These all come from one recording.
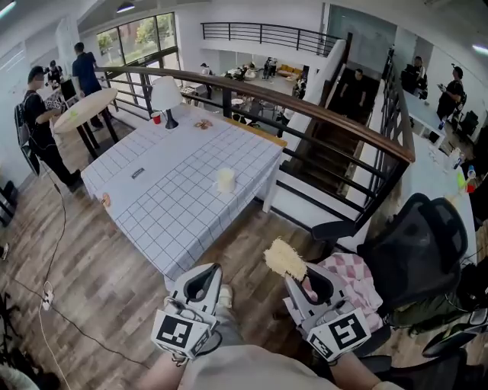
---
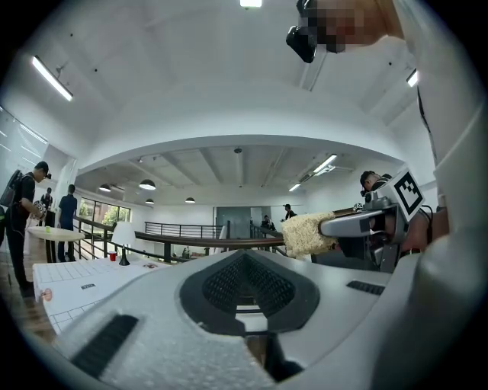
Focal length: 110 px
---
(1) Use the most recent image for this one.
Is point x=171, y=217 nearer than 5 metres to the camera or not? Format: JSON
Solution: {"estimate": false}
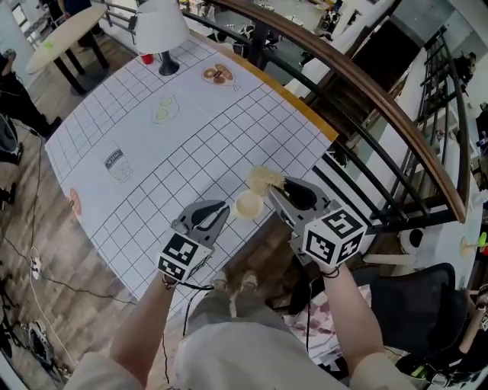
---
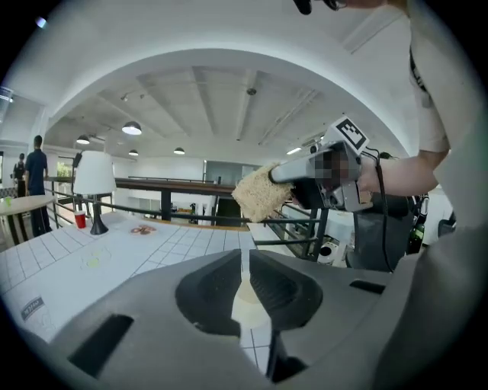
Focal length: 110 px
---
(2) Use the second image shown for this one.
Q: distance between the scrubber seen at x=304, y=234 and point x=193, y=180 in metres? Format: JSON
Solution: {"estimate_m": 6.81}
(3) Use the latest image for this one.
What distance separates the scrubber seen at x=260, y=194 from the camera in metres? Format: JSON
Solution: {"estimate_m": 0.18}
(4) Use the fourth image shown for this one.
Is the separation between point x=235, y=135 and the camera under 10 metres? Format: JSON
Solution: {"estimate": true}
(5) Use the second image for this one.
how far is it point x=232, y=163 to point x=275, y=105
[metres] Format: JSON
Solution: {"estimate_m": 3.70}
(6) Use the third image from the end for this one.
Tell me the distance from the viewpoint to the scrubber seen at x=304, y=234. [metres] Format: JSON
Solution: {"estimate_m": 0.17}
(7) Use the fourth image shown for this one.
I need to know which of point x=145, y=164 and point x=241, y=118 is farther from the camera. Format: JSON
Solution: {"estimate": "point x=145, y=164"}
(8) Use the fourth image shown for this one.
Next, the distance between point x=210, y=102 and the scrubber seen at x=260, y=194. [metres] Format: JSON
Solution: {"estimate_m": 4.66}
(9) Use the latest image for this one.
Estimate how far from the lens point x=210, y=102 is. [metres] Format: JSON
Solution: {"estimate_m": 3.36}
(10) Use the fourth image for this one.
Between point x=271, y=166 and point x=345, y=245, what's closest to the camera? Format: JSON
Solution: {"estimate": "point x=271, y=166"}
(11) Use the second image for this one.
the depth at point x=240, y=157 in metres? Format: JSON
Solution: {"estimate_m": 4.21}
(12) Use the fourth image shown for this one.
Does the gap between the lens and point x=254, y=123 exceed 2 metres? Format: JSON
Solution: {"estimate": true}
